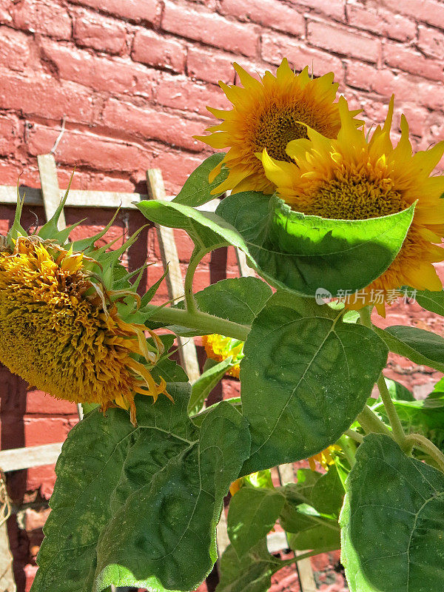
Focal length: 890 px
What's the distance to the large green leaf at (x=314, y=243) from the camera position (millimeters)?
914 mm
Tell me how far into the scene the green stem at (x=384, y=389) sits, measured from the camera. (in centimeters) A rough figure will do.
111 cm
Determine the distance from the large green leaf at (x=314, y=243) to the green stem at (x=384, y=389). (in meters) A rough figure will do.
0.28 m
